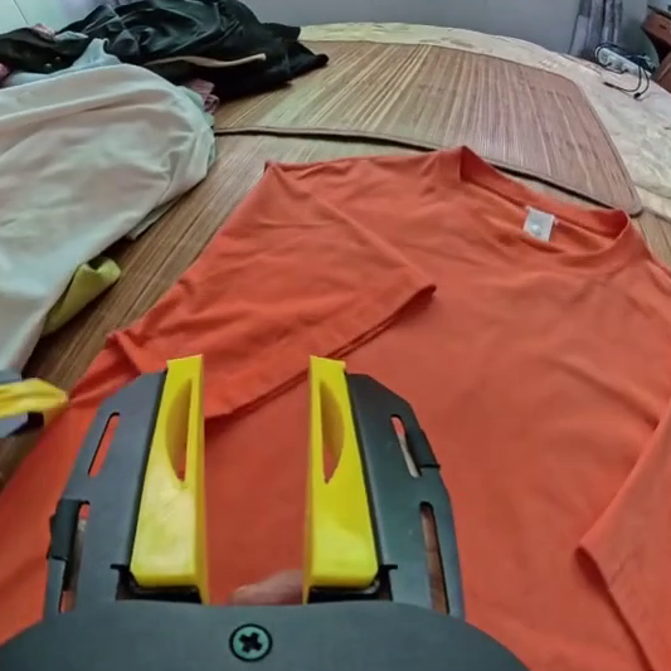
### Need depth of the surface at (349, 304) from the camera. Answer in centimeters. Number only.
30.6

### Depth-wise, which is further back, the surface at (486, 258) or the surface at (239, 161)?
surface at (239, 161)

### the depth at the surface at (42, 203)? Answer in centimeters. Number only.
31.4

